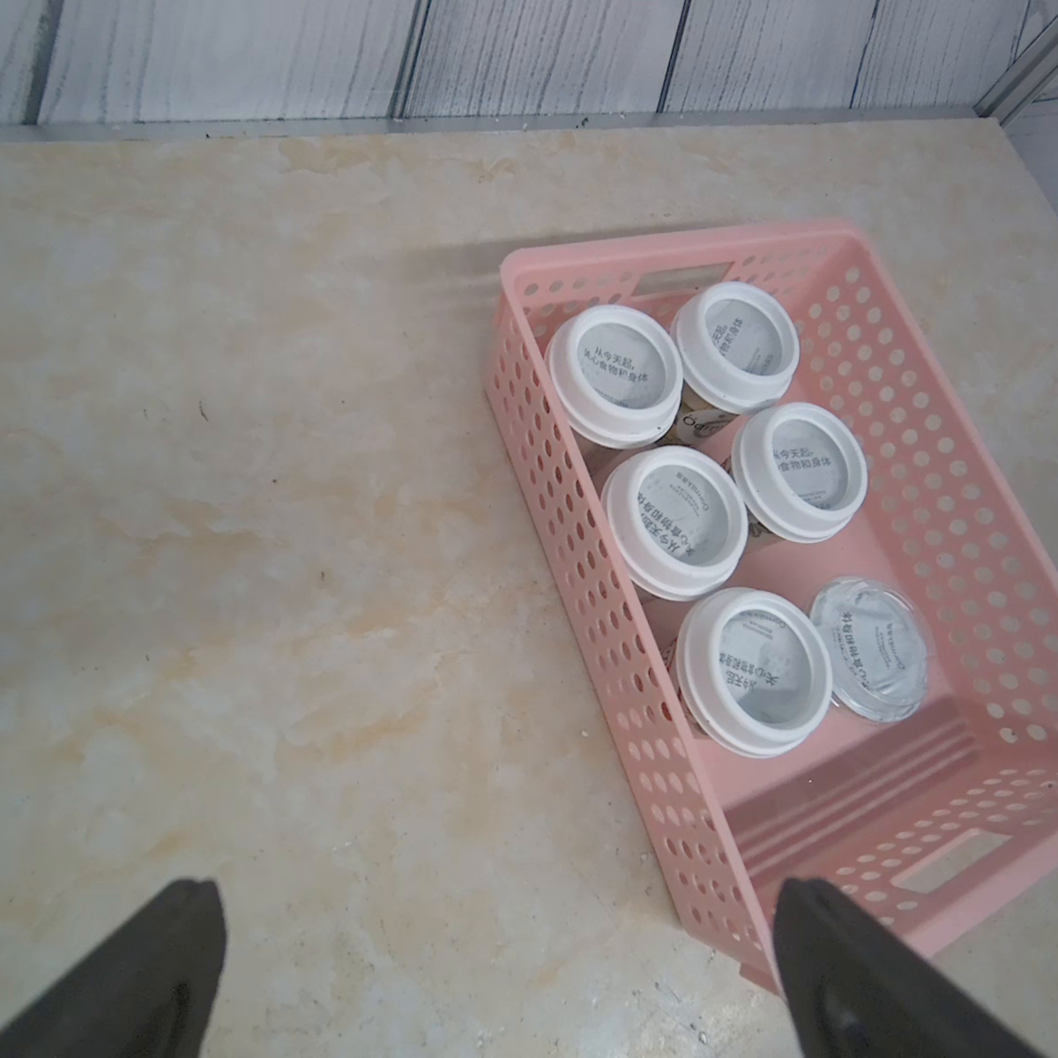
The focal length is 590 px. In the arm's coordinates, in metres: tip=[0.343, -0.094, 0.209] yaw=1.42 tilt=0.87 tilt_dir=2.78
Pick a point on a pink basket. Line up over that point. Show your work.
Pink basket: at (942, 514)
Going straight down, the gripper lands at: (374, 832)
Error right in the image ≈ 0.318 m
Error up in the image ≈ 0.161 m
Image right, in the arm's axes = (cos(yaw), sin(yaw)) = (cos(1.42), sin(1.42)) = (0.150, 0.989)
Image up, in the arm's axes = (-sin(yaw), cos(yaw)) = (-0.989, 0.150)
Move = error right × image right + error up × image up = 0.318 × (0.150, 0.989) + 0.161 × (-0.989, 0.150) = (-0.112, 0.339) m
New position = tip + move = (0.343, -0.094) + (-0.112, 0.339) = (0.231, 0.245) m
Distance to move = √((-0.112)² + 0.339²) = 0.357 m
Lined up before moving (within 0.02 m)? 0.357 ≥ 0.02, so no
